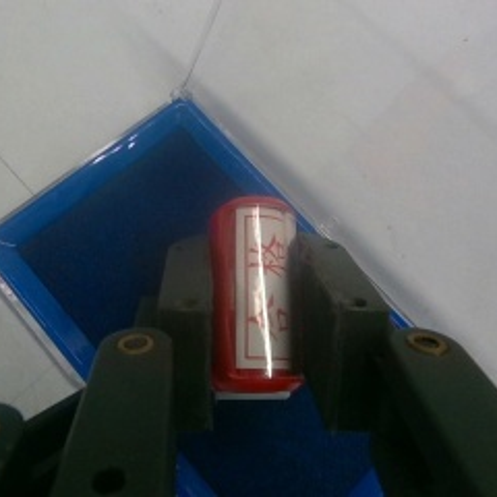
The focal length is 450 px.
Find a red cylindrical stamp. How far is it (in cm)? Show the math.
Location: (253, 222)
Opposite edges: (253, 197), (257, 396)
Size in pixels = √((257 − 253)² + (396 − 197)²) = 199 px
Actual size ≈ 4.0 cm
Depth = focal length × actual size / size in pixels = 450 × 4.0 / 199 = 9.0 cm
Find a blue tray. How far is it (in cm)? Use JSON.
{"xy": [75, 251], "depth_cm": 13.6}
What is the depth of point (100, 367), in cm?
6.4
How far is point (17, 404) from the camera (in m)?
0.137
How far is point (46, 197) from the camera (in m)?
0.138
